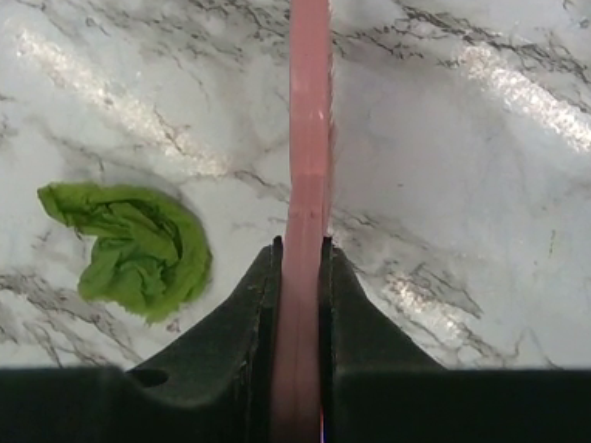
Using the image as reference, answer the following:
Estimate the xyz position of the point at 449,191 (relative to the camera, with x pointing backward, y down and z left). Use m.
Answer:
(-0.279, -0.014, -0.072)

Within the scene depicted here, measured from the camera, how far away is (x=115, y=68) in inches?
11.43

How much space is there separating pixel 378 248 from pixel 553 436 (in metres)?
0.25

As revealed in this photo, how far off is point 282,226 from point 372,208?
4.5 centimetres

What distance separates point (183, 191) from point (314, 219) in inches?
6.37

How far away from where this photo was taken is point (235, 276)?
30.7 centimetres

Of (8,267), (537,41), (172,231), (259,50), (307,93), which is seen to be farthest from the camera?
(8,267)

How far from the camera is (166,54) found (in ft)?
0.93

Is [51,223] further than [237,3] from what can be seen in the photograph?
Yes

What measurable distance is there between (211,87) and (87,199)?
7.6 cm

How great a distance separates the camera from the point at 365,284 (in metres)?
0.30

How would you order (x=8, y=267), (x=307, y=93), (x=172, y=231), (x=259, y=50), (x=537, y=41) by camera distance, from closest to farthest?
1. (x=307, y=93)
2. (x=537, y=41)
3. (x=259, y=50)
4. (x=172, y=231)
5. (x=8, y=267)

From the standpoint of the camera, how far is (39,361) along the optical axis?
1.114 feet

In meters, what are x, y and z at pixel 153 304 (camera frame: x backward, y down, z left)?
(-0.308, 0.041, 0.070)

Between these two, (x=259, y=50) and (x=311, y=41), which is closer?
(x=311, y=41)

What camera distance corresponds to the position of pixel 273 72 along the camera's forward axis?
0.28 metres

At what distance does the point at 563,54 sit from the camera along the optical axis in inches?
10.05

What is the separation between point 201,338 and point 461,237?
20.5 cm

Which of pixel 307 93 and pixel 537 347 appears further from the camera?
pixel 537 347

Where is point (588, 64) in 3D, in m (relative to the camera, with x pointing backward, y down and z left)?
(-0.255, -0.069, -0.129)

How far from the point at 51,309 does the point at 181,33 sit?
16.0 cm

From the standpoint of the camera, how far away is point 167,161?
298 millimetres

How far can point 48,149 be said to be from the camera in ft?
1.01
